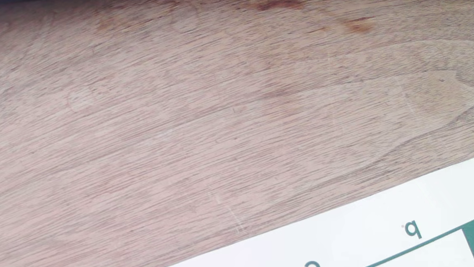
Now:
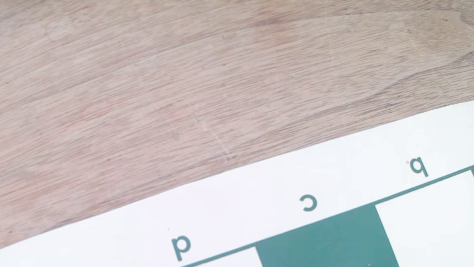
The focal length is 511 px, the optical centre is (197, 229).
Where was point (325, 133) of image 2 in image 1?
[327, 202]
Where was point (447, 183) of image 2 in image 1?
[439, 243]
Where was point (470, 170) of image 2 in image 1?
[461, 229]
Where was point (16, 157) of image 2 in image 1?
[46, 226]
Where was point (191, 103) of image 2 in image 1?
[206, 177]
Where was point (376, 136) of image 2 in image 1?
[375, 203]
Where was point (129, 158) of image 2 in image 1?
[150, 229]
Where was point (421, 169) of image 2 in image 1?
[415, 231]
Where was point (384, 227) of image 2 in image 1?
out of view
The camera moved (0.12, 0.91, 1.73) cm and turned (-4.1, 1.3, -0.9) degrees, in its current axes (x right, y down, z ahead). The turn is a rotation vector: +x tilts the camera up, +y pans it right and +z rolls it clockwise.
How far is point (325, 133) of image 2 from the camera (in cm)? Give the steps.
Match in image 1: (327, 202)
Lens distortion: too large to triangulate
Depth: about 14.7 cm
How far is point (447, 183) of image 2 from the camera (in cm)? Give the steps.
Match in image 1: (439, 243)
Lens distortion: too large to triangulate
Depth: about 13.9 cm
